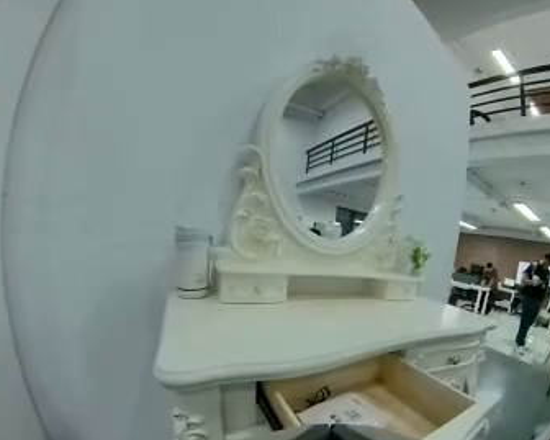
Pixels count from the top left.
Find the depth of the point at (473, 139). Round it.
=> The camera is 278 centimeters from the point at (473, 139).
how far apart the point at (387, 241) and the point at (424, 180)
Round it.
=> Just about 39 centimeters.
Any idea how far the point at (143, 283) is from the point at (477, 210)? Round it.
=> My estimate is 563 centimeters.
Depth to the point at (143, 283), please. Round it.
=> Looks like 66 centimeters.
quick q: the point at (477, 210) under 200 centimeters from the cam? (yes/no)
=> No.
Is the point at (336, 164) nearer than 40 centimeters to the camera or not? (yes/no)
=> No.
